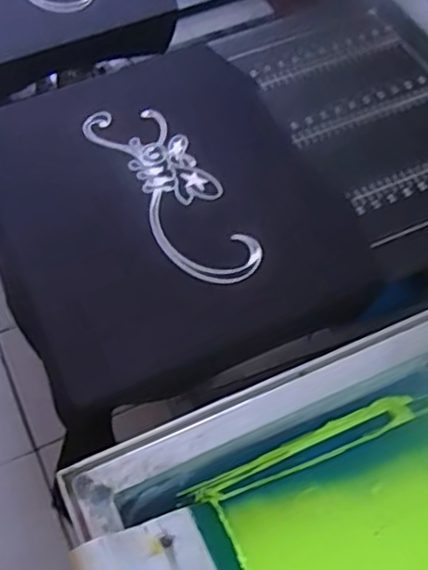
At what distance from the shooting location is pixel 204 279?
26.33 inches

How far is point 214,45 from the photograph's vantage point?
0.836 meters

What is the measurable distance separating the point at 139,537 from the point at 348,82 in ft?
1.913

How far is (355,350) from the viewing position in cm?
61.3

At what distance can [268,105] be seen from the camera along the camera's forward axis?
31.25 inches

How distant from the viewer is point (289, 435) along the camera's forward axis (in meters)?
0.589

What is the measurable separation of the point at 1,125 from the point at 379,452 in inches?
21.40

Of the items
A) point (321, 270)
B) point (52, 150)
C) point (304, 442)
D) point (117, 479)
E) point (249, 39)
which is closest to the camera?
point (117, 479)

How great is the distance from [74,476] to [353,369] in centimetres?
26.0

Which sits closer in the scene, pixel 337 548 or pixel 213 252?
pixel 337 548

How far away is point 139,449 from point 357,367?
0.208 meters

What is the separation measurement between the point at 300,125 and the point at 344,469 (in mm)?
397

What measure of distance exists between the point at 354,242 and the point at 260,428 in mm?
232

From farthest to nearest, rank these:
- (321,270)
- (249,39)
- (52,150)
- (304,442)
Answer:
(249,39)
(52,150)
(321,270)
(304,442)

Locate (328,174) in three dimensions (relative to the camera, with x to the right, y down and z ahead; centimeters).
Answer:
(12.5, -12.3, 74.2)

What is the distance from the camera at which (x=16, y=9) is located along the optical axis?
871 millimetres

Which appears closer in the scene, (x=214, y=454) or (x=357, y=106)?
(x=214, y=454)

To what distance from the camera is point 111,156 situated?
74.2cm

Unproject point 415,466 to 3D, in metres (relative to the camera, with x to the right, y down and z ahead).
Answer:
(0.170, 0.155, 0.587)

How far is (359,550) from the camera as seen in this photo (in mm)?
545

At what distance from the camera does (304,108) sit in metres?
0.792

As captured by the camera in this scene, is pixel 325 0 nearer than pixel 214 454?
No

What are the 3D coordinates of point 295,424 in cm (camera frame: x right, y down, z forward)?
(7.0, 12.2, 58.9)
